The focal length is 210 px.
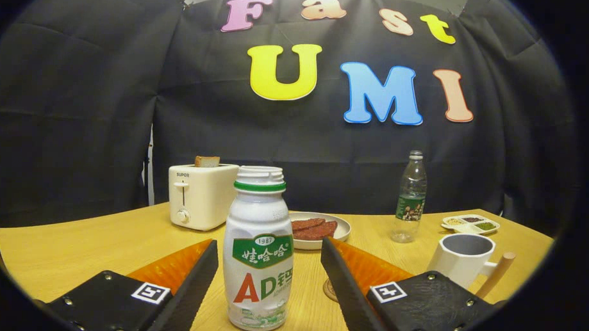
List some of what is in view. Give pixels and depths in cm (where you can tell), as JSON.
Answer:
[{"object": "clear water bottle", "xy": [410, 198]}, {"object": "white toaster", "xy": [201, 196], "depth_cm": 38.7}, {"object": "wooden table", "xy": [70, 251]}, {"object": "white cup", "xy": [463, 257]}, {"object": "small divided dish", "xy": [470, 224]}, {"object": "round coaster", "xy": [330, 290]}]

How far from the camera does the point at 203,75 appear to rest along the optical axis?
78.9cm

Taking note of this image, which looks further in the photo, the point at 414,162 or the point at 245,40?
the point at 245,40

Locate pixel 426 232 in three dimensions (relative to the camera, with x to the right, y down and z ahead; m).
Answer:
(0.324, 0.187, 0.414)

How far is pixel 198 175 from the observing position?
385 mm

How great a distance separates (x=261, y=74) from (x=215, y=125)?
12.16 inches

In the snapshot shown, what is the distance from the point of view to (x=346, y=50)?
760mm

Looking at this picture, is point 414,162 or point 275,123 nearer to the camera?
point 414,162

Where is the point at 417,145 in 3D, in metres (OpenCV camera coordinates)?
(0.500, -0.090, 0.744)

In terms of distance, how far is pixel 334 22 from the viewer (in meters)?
0.759

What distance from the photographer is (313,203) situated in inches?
30.80

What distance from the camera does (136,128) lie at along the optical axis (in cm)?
72.4

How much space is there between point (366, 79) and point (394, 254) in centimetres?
73.4

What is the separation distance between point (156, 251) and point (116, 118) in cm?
73.0

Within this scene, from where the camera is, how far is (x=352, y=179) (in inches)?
30.27

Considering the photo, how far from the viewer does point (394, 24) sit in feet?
2.388

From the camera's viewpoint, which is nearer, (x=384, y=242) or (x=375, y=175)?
(x=384, y=242)

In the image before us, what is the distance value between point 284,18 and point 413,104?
74.9cm
